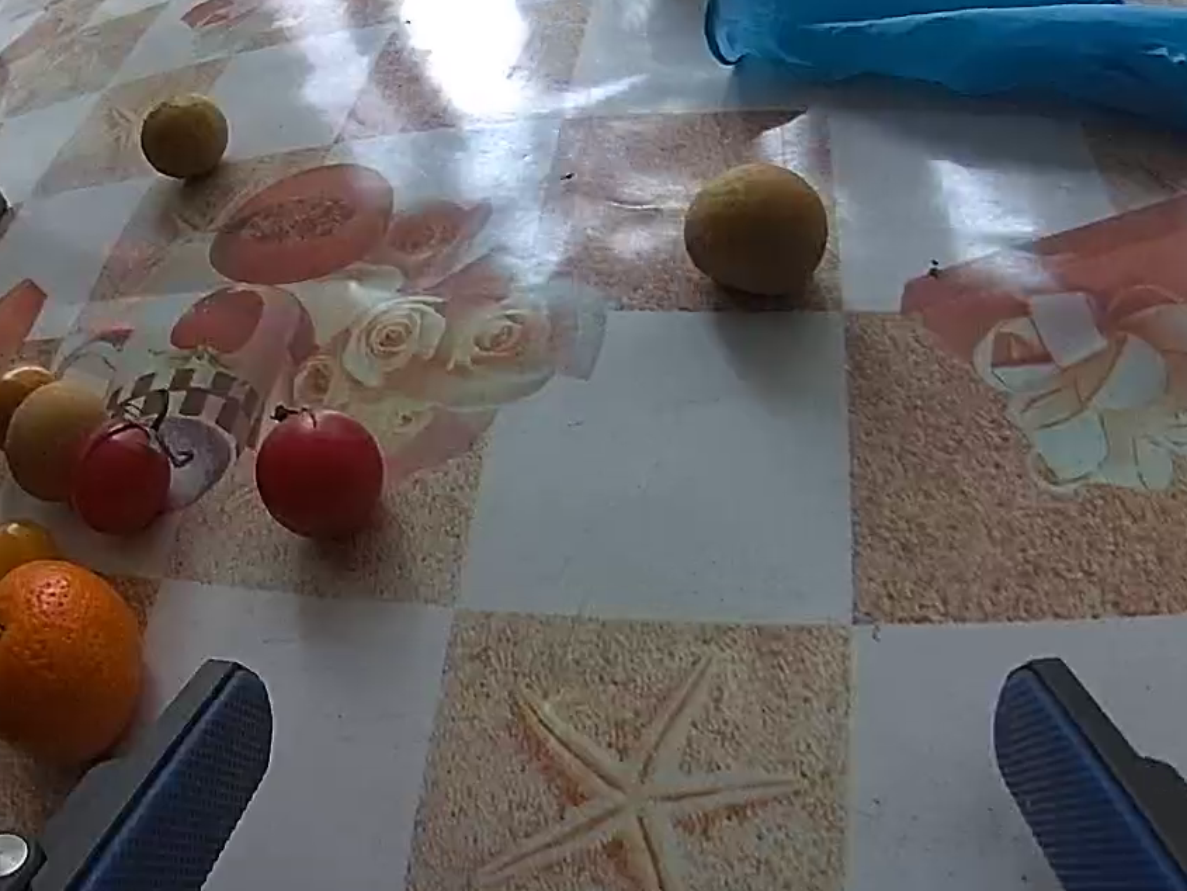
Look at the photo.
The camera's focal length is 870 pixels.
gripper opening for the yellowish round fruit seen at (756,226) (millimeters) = 27
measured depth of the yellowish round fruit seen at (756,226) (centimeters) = 15
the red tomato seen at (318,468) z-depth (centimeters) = 14
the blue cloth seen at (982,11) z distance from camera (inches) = 7
